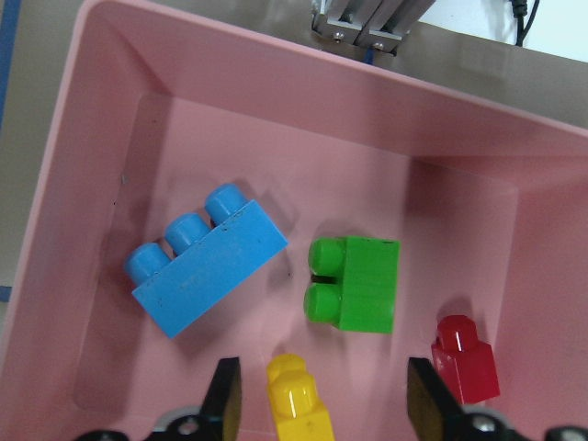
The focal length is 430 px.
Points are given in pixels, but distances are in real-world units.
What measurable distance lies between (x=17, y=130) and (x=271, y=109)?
0.558ft

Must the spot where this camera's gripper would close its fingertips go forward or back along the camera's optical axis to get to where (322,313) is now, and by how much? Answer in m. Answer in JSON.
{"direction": "forward", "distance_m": 0.127}

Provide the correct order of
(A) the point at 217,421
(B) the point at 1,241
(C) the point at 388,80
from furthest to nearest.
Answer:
1. (B) the point at 1,241
2. (C) the point at 388,80
3. (A) the point at 217,421

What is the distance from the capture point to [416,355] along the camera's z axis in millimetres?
329

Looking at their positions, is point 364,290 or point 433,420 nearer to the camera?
point 433,420

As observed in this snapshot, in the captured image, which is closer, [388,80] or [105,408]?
[388,80]

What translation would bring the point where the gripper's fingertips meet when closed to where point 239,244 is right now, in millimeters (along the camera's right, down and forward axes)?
(-49, -43, 113)

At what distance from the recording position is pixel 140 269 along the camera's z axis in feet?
0.872

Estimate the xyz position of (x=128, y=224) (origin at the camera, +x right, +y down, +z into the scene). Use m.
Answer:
(-0.116, 0.002, 0.294)

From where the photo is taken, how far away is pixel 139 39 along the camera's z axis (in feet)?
0.752

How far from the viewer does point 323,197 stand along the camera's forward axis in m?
0.320

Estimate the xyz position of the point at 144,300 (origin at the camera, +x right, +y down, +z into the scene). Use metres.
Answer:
(-0.092, 0.048, 0.258)

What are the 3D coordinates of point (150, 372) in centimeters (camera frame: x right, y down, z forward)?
(-10.0, 10.3, 29.2)

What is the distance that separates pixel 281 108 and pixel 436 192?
0.141m

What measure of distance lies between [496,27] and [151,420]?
0.484 m

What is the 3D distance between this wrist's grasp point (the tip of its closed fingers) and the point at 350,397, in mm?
176

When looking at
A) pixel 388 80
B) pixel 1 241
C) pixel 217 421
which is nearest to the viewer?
pixel 217 421

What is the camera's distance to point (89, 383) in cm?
28.6

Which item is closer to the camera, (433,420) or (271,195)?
(433,420)

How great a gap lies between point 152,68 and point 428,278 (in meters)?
0.247

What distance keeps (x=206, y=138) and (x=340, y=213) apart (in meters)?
0.113

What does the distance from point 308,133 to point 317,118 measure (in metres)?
0.027

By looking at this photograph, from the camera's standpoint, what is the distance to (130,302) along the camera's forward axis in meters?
0.293

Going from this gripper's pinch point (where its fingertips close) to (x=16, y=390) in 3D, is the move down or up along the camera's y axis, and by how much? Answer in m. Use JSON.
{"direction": "down", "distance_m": 0.025}

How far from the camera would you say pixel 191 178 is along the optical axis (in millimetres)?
303

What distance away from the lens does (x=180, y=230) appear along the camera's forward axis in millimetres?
276

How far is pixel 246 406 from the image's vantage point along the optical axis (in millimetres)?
304
